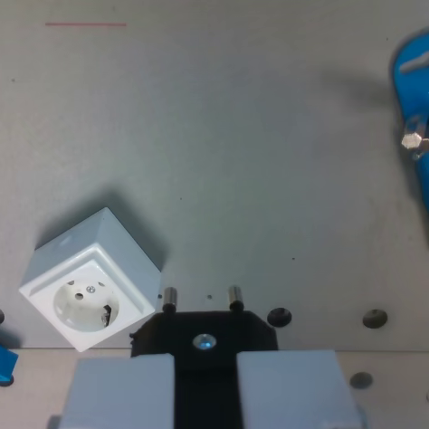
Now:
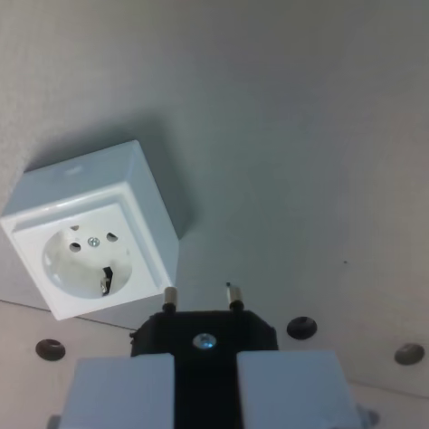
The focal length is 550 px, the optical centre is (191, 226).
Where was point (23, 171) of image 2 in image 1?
[34, 249]
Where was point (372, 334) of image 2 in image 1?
[338, 309]
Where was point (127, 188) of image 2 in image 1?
[98, 246]
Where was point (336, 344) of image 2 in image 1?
[312, 324]
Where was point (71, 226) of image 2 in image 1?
[67, 282]
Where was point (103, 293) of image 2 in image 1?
[105, 325]
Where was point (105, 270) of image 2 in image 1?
[105, 307]
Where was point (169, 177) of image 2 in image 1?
[138, 228]
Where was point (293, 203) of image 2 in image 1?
[236, 223]
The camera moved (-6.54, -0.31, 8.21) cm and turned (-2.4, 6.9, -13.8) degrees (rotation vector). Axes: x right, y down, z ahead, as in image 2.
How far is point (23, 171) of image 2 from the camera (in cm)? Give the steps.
Match in image 1: (34, 249)
Lens distortion: small
Corrected for the turn = (34, 249) rotated by (2.4, -6.9, 13.8) degrees = (-38, 179)
Shift in x = -38 - 23 = -61 px
Pixels from centre = -38 - 191 = -229 px
Depth = (focal length * move right - pixels from centre * move ahead) / shift = (550 * (-6.54) - (-229) * 8.21) / (-61) = (-3597 - (-1880.09)) / (-61) = -1716.91 / (-61) = 28.1 cm
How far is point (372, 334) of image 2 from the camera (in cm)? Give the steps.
Match in image 1: (338, 309)
Lens distortion: small
Corrected for the turn = (338, 309) rotated by (2.4, -6.9, 13.8) degrees = (248, 308)
Shift in x = 248 - 372 = -124 px
Pixels from centre = 248 - 191 = 57 px
Depth = (focal length * move right - pixels from centre * move ahead) / shift = (550 * (-6.54) - 57 * 8.21) / (-124) = (-3597 - 467.97) / (-124) = -4064.97 / (-124) = 32.8 cm
